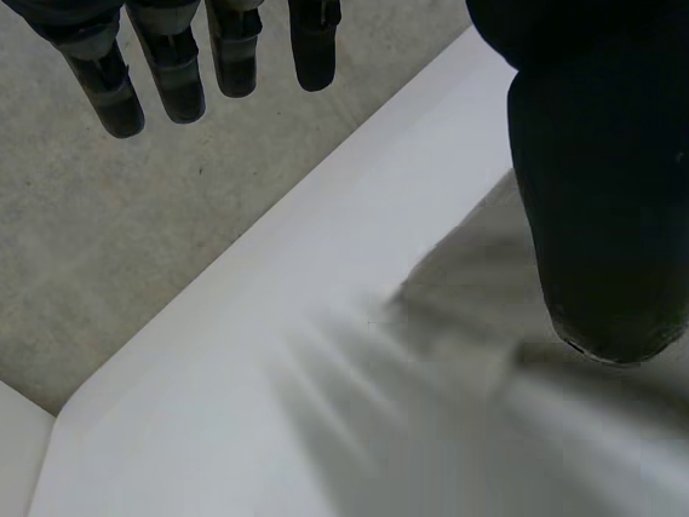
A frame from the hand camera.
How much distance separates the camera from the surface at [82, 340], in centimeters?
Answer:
roughly 60 centimeters
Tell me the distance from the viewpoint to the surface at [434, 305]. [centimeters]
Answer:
roughly 27 centimeters
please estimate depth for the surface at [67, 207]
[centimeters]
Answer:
roughly 57 centimeters
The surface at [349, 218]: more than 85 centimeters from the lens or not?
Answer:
no
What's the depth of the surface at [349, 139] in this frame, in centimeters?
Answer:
roughly 67 centimeters
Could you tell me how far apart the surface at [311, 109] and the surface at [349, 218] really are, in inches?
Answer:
roughly 11 inches
